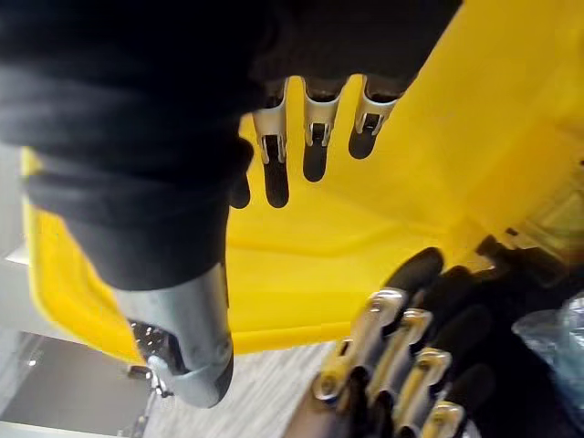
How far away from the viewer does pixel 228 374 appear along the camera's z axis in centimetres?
8.6

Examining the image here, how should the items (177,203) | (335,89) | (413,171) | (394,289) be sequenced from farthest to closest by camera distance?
1. (413,171)
2. (394,289)
3. (335,89)
4. (177,203)

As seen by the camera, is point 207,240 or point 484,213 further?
point 484,213

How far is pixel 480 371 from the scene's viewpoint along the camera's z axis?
156mm

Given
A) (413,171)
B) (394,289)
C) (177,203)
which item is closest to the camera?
(177,203)

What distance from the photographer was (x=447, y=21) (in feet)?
0.215

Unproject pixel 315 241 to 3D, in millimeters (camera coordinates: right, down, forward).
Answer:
(25, 10, 225)

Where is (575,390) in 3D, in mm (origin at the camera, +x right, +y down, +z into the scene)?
(159, 88, 144)

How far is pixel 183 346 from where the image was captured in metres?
0.072

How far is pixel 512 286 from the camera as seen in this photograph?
7.76 inches

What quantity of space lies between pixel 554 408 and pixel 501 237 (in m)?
0.121

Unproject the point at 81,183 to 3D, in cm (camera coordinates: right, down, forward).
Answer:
(-3.5, -0.8, 4.8)

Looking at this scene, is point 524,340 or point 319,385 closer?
point 319,385

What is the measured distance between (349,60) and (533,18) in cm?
19.0

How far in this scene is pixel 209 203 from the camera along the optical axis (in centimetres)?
5.7

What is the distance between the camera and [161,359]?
7.2 centimetres

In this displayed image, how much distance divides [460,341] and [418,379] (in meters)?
0.038

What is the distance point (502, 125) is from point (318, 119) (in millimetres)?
164

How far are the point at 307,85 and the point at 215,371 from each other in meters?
0.106

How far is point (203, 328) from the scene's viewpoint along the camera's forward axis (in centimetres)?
7.2

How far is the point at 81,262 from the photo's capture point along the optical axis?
0.584 feet

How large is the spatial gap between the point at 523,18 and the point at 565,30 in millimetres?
34

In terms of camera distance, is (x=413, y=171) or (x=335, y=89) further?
(x=413, y=171)
